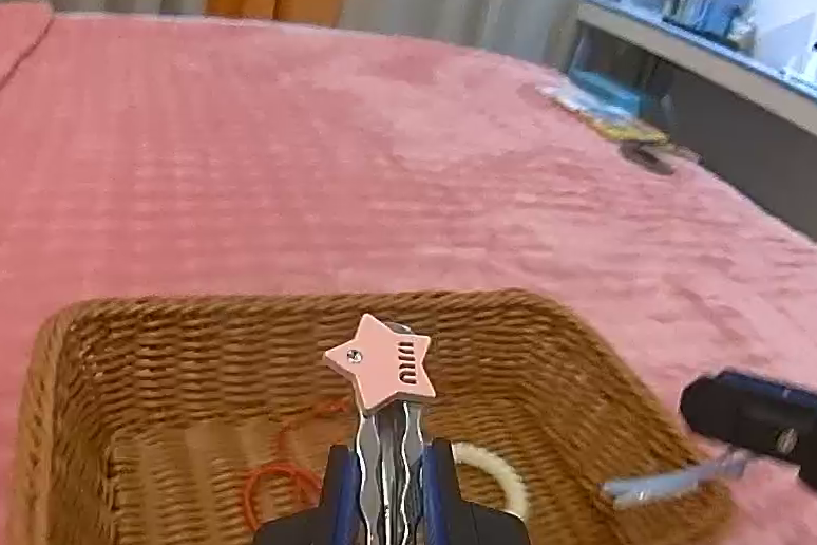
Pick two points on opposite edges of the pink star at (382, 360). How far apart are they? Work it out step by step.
True size ≈ 2.1 cm
Edges: (329, 365), (426, 357)
Size in the image = √((426 - 329)² + (365 - 357)²) = 97 px
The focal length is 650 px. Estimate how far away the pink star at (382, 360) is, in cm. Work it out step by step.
Distance = focal length · true size / size in the image = 650 · 2.1 / 97 = 14.1 cm
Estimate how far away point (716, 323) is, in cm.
52.3
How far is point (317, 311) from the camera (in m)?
0.323
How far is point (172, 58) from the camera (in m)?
0.907
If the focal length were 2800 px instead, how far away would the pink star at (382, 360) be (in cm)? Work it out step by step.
Distance = focal length · true size / size in the image = 2800 · 2.1 / 97 = 60.6 cm
